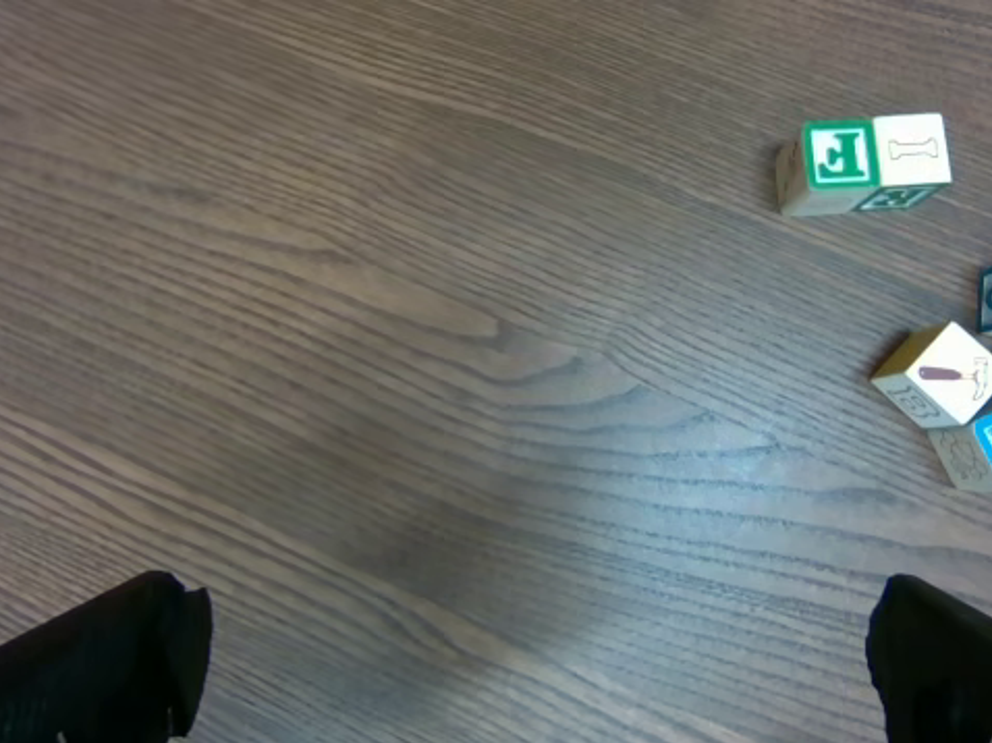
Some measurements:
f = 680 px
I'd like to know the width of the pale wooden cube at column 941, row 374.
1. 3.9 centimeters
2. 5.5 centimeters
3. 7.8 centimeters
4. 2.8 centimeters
1
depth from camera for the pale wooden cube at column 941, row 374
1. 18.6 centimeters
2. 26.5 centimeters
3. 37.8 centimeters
2
